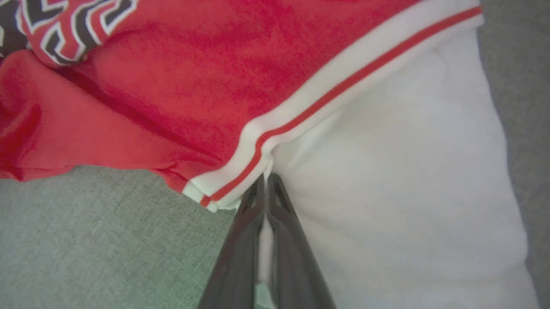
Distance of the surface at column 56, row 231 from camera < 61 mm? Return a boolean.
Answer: false
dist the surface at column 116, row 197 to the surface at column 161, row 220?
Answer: about 27 mm
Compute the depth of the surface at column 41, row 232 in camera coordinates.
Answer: about 105 mm
